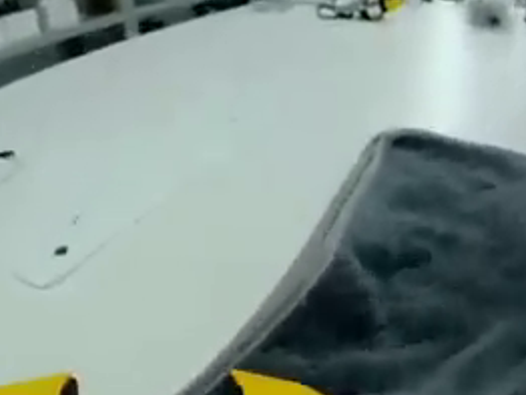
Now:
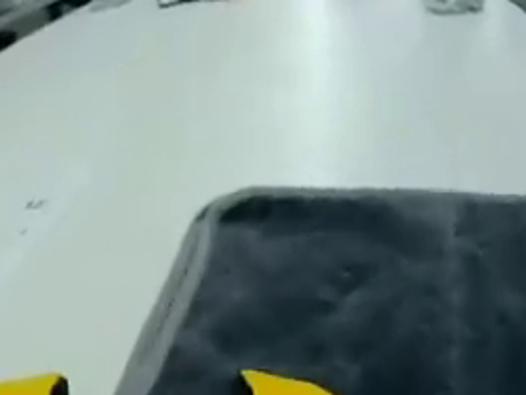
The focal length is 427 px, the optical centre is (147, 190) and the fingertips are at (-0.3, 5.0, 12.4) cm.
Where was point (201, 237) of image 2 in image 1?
[374, 157]
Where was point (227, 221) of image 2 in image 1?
[396, 147]
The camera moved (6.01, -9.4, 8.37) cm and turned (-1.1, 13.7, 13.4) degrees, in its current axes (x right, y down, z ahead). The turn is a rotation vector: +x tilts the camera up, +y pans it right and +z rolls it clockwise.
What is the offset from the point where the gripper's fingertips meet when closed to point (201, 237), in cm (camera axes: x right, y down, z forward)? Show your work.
Match in image 1: (374, 157)
Lens distortion: too large to triangulate
Depth by eye ≈ 25.0 cm
Right of the camera = (x − centre x) × depth / focal length = (201 − 147) × 25.0 / 427 = 3.2 cm
Down from the camera = (y − centre y) × depth / focal length = (237 − 190) × 25.0 / 427 = 2.8 cm
Offset = (right, down, depth) − fingertips = (3.2, 2.8, 25.0) − (-0.3, 5.0, 12.4) = (3.5, -2.2, 12.6) cm
Between the fingers? no
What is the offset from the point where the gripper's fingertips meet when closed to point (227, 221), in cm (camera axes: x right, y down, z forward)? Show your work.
Match in image 1: (396, 147)
Lens distortion: too large to triangulate
Depth by eye ≈ 25.4 cm
Right of the camera = (x − centre x) × depth / focal length = (227 − 147) × 25.4 / 427 = 4.8 cm
Down from the camera = (y − centre y) × depth / focal length = (221 − 190) × 25.4 / 427 = 1.8 cm
Offset = (right, down, depth) − fingertips = (4.8, 1.8, 25.4) − (-0.3, 5.0, 12.4) = (5.1, -3.2, 13.0) cm
Between the fingers? no
